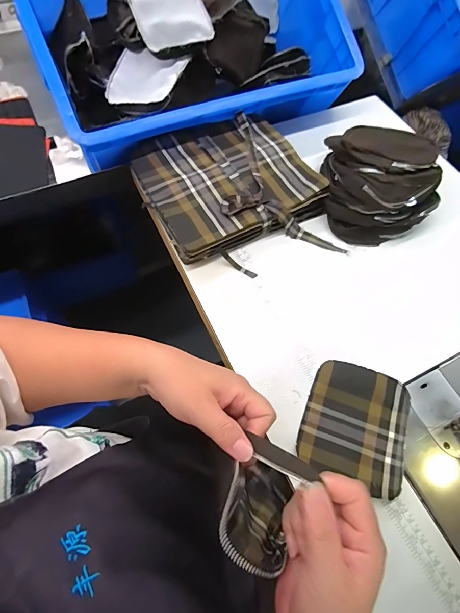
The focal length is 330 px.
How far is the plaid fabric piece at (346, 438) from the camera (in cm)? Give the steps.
Edges: (376, 371), (345, 475)
Real size ~ 12.8 cm
Apparent size = sqrt((376 - 345)**2 + (475 - 371)**2) = 109 px
Distance = focal length * real size / apparent size = 330 * 12.8 / 109 = 38.8 cm
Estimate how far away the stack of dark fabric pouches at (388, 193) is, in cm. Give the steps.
Edges: (320, 172), (442, 172)
Real size ~ 19.1 cm
Apparent size = 442 - 320 = 122 px
Distance = focal length * real size / apparent size = 330 * 19.1 / 122 = 51.7 cm
